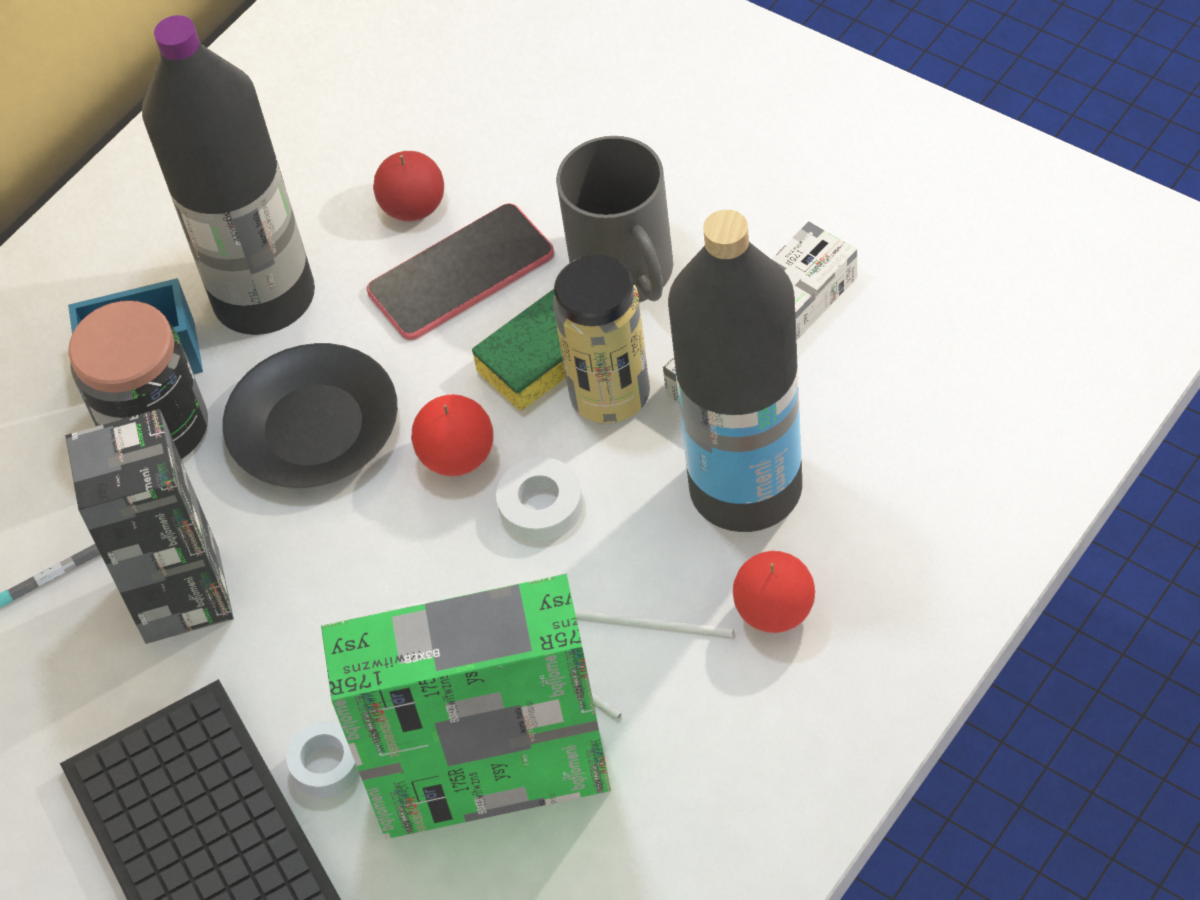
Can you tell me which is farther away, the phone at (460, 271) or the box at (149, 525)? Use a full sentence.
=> Of the phone at (460, 271) and the box at (149, 525), the camera is farther from the phone.
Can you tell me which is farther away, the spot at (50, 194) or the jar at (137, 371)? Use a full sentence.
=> Of the spot at (50, 194) and the jar at (137, 371), the camera is farther from the spot at (50, 194).
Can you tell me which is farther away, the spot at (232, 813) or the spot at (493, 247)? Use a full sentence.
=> Of the spot at (232, 813) and the spot at (493, 247), the camera is farther from the spot at (493, 247).
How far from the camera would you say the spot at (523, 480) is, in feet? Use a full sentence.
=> Looking through the camera, the spot at (523, 480) is about 6.0 feet away.
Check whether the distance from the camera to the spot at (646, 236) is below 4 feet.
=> Nope
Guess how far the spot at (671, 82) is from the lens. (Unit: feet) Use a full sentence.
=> Relative to the camera, the spot at (671, 82) sits at a depth of 6.9 feet.
